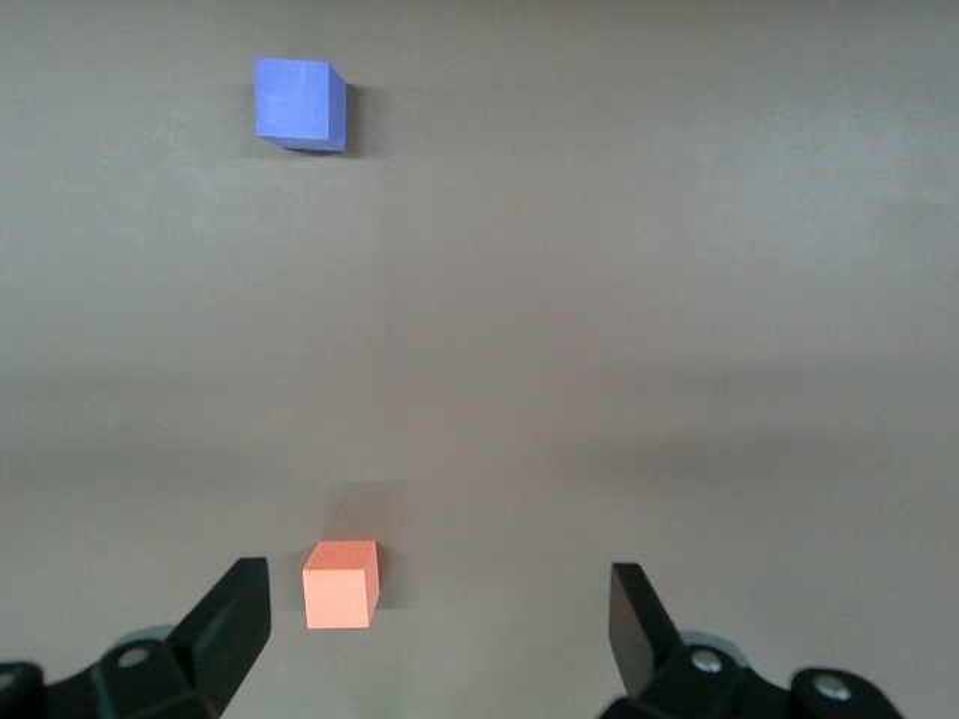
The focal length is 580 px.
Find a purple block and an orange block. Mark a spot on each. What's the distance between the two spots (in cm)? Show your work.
Purple block: at (300, 104), depth ≈ 46.8 cm
Orange block: at (340, 583), depth ≈ 55.3 cm
Difference across the image ≈ 42.2 cm
Depth difference = 55.3 - 46.8 = 8.5 cm
Distance = √(difference across the image² + depth difference²) = √(42.2² + 8.5²) = 43.0 cm
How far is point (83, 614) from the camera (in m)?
0.619
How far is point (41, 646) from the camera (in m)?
0.625
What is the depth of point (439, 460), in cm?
58.8
